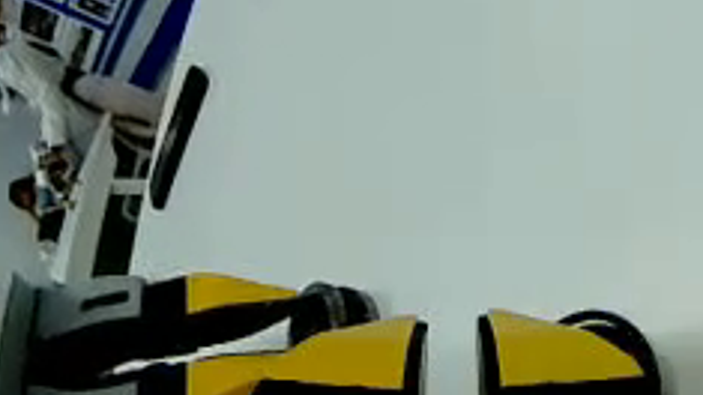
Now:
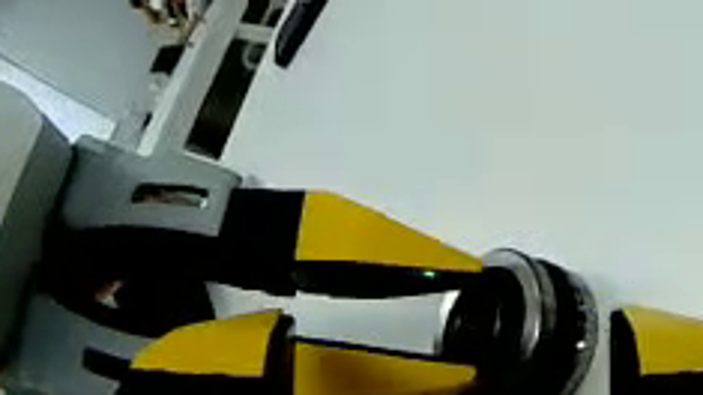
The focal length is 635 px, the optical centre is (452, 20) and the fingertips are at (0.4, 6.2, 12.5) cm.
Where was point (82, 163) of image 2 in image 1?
[42, 290]
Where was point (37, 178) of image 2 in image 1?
[18, 301]
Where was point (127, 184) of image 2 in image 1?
[75, 300]
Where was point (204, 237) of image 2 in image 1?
[133, 318]
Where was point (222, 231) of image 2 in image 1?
[142, 312]
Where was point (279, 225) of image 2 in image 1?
[177, 299]
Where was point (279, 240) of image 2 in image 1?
[184, 305]
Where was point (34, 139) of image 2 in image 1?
[11, 274]
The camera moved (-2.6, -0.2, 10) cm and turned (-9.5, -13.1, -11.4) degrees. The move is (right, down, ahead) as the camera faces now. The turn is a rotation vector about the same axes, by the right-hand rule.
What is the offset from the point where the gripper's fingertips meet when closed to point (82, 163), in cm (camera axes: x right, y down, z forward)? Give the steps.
In image 1: (42, 290)
Lens distortion: too large to triangulate
Depth by eye ≈ 16.4 cm
Right of the camera ≈ -11.1 cm
Down from the camera ≈ 4.3 cm
From the fingertips = (right, down, depth) − fingertips = (-11.1, 4.3, 16.4) − (0.4, 6.2, 12.5) = (-11.5, -1.9, 3.9) cm
Is that point where the fingertips would close? no
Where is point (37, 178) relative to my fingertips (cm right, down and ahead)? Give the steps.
In image 1: (18, 301)
Lens distortion: too large to triangulate
Depth by eye ≈ 13.6 cm
Right of the camera ≈ -10.8 cm
Down from the camera ≈ 4.1 cm
From the fingertips = (right, down, depth) − fingertips = (-10.8, 4.1, 13.6) − (0.4, 6.2, 12.5) = (-11.2, -2.1, 1.1) cm
Is that point where the fingertips would close? no
